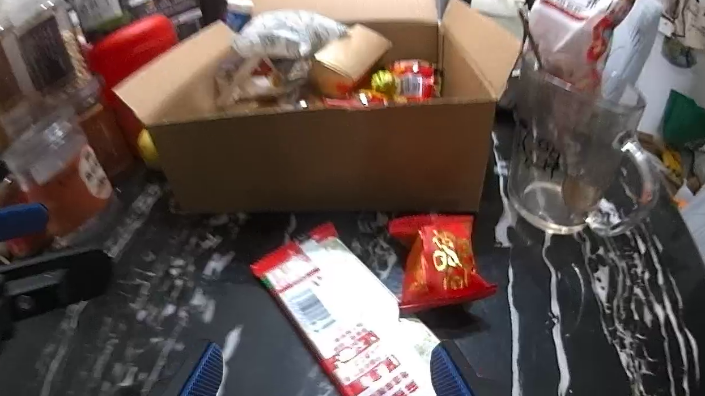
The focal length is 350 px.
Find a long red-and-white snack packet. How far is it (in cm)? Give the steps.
Location: (357, 339)
Edge pixels: (319, 361), (398, 306)
Size in pixels = √((398 − 319)² + (361 − 306)²) = 96 px
True size ≈ 5.0 cm
Depth = focal length × true size ÷ size in pixels = 350 × 5.0 ÷ 96 = 18.2 cm
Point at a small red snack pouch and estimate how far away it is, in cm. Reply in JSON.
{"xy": [442, 260], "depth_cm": 17.4}
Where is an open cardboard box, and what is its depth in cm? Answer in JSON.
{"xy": [328, 164], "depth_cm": 21.7}
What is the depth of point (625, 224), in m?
0.206
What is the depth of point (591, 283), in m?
0.180
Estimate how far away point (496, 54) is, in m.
0.181
